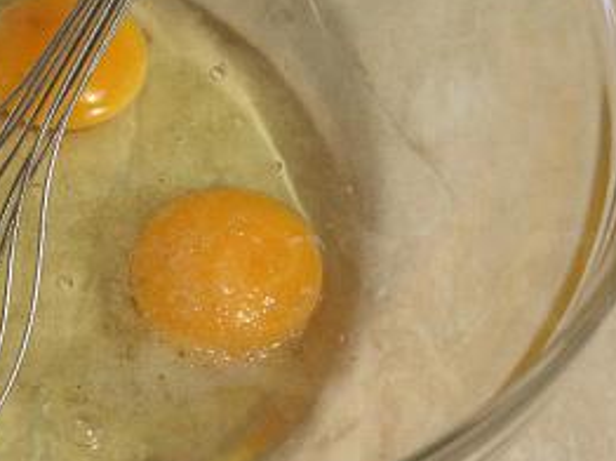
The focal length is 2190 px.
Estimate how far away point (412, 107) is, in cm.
48.5
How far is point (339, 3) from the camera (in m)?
0.503
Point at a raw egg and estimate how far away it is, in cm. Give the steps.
Location: (226, 274)
Endpoints: (130, 266), (320, 278)
Span in the image = √((320 − 130)² + (278 − 266)²) = 190 px
Physical span ≈ 4.0 cm
Depth = focal length × physical span / span in the image = 2190 × 4.0 / 190 = 46.1 cm
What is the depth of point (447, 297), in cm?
45.4
